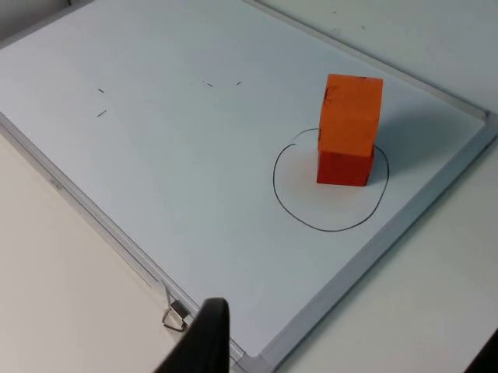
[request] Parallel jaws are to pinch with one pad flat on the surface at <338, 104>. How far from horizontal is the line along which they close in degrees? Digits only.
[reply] 80
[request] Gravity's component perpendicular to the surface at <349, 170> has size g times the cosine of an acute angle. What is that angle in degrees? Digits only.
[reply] 86
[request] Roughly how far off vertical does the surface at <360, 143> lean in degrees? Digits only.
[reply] 2
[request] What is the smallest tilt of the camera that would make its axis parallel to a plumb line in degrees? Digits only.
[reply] 39
